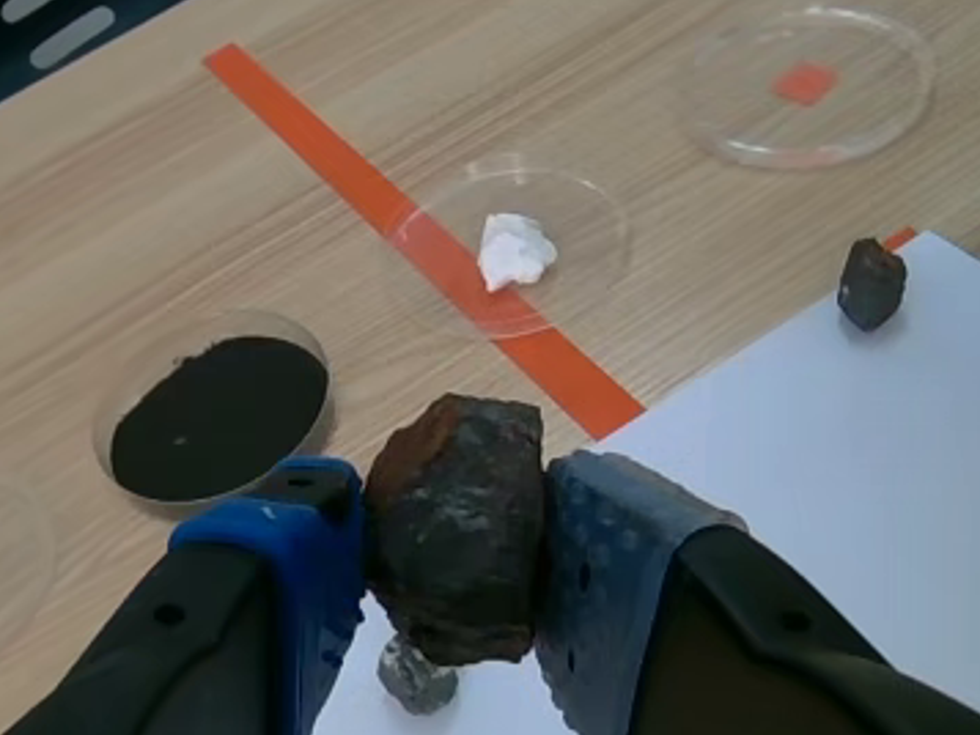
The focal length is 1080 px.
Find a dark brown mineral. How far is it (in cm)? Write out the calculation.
Location: (459, 511)
Opposite edges: (457, 396), (457, 665)
Apparent size = 665 − 396 = 269 px
True size ≈ 3.6 cm
Depth = focal length × true size ÷ apparent size = 1080 × 3.6 ÷ 269 = 14.5 cm
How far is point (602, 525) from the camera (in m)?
0.126
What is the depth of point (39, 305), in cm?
45.6
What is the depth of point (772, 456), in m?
0.324
